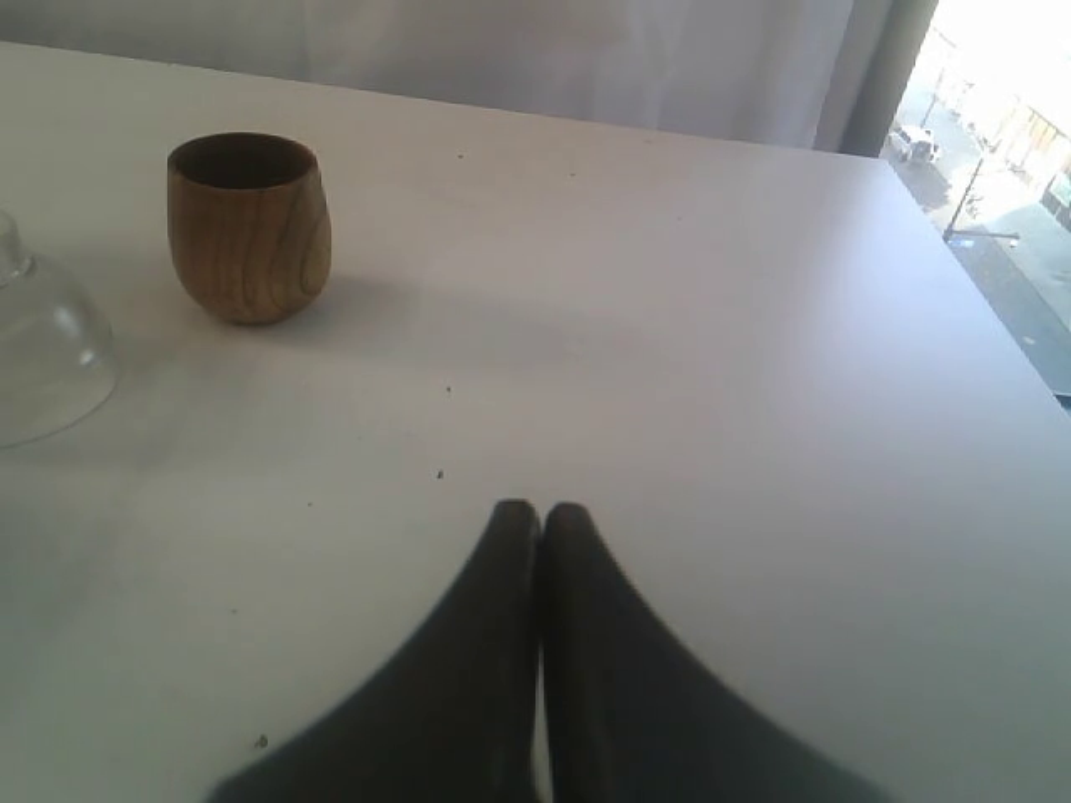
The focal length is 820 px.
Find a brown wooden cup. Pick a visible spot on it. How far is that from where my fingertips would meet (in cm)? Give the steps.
Where the fingertips would meet: at (544, 597), depth ≈ 12.0 cm
Brown wooden cup: at (248, 226), depth ≈ 37.4 cm
Forward = object depth - fingertip depth = 37.4 - 12.0 = 25.4 cm
Right of the fingertips ≈ -13.0 cm
Down from the fingertips ≈ -9.7 cm
Distance = √(forward² + right² + down²) = √(25.4² + (-13.0)² + (-9.7)²) = 30.1 cm
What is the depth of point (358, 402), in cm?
38.6
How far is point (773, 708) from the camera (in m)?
0.29
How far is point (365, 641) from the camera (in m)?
0.29
